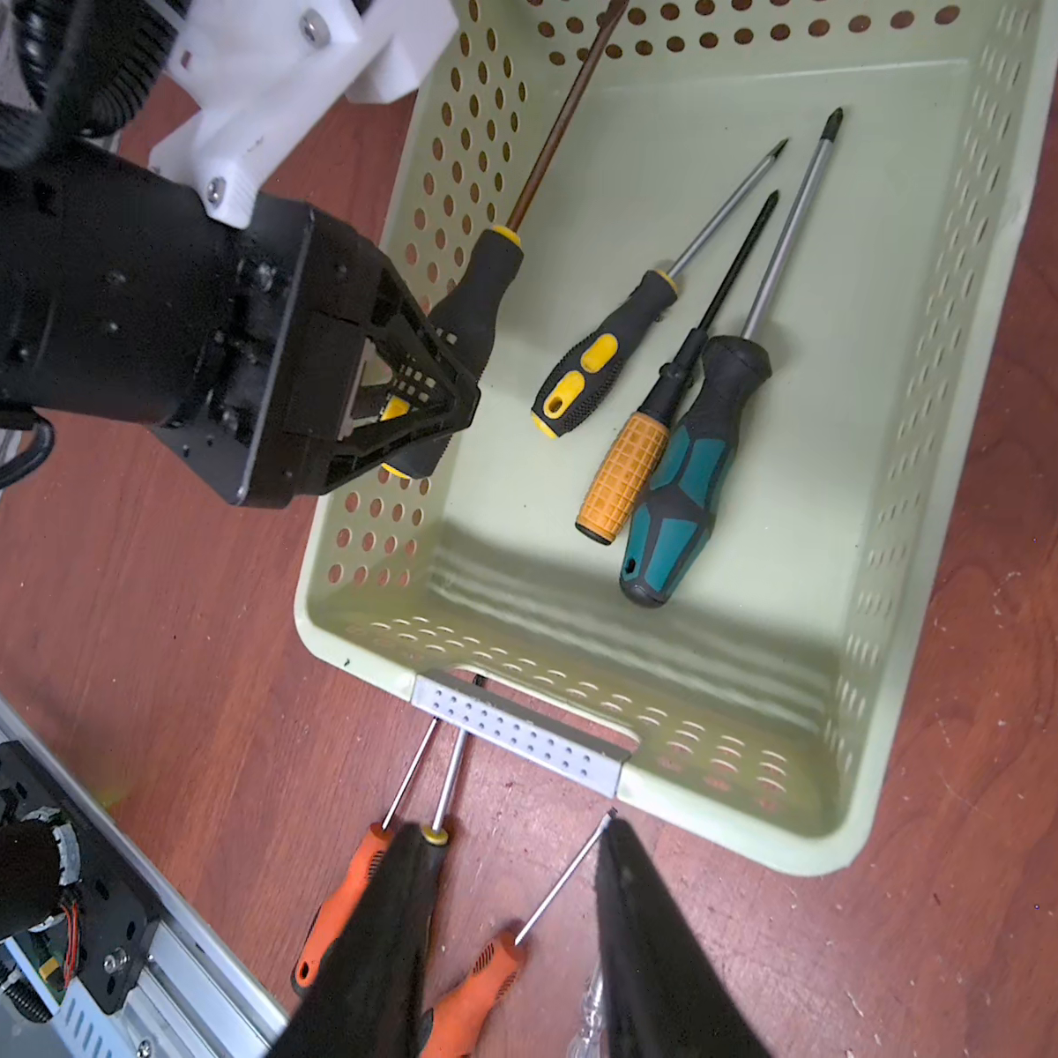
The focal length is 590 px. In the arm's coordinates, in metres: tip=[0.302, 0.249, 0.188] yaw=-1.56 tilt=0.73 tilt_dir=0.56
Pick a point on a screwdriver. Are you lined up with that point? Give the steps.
Screwdriver: at (478, 284)
Going straight down, the gripper lands at: (681, 703)
Error right in the image: about -0.055 m
Error up in the image: about 0.147 m
Image right, in the arm's axes = (cos(yaw), sin(yaw)) = (cos(-1.56), sin(-1.56)) = (0.011, -1.000)
Image up, in the arm's axes = (-sin(yaw), cos(yaw)) = (1.000, 0.011)
Move = error right * image right + error up * image up = -0.055 * (0.011, -1.000) + 0.147 * (1.000, 0.011) = (0.146, 0.057) m
New position = tip + move = (0.302, 0.249) + (0.146, 0.057) = (0.448, 0.306) m
Length of the move = sqrt(0.146^2 + 0.057^2) = 0.157 m
Lined up (within 0.02 m)? 0.157 >= 0.02, so no
